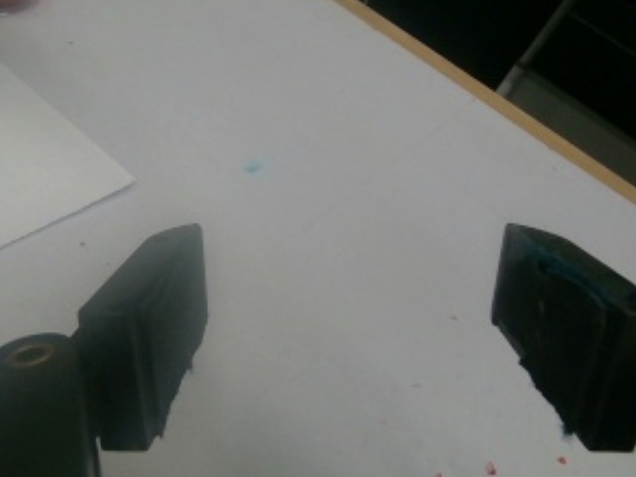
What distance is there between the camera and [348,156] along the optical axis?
0.977 feet

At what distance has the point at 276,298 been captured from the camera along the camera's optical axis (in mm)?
205

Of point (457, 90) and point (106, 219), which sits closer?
point (106, 219)

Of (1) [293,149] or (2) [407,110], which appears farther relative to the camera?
(2) [407,110]

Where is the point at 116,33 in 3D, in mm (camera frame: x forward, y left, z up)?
(295, 125, 128)

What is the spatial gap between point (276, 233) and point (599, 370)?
0.174 m

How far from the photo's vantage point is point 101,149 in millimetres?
225

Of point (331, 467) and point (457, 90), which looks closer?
point (331, 467)

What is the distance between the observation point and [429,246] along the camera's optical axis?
268 millimetres

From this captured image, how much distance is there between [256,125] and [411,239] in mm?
113

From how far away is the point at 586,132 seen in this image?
1573 mm

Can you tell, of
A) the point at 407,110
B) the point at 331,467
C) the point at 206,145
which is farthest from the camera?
the point at 407,110

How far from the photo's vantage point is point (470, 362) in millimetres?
222

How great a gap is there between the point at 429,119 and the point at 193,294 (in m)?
0.323

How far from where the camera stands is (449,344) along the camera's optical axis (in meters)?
0.224

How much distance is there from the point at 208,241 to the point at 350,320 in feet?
0.238

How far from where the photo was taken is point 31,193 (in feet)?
0.639

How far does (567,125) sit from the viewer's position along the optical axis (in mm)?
1598

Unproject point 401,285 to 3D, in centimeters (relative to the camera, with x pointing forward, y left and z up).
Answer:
(23.9, -4.2, -2.4)

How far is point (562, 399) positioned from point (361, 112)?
287mm

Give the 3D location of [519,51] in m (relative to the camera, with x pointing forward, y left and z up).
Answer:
(1.599, -0.676, 0.628)

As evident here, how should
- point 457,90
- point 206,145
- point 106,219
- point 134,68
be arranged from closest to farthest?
point 106,219, point 206,145, point 134,68, point 457,90

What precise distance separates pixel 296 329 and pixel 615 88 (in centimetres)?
165.4
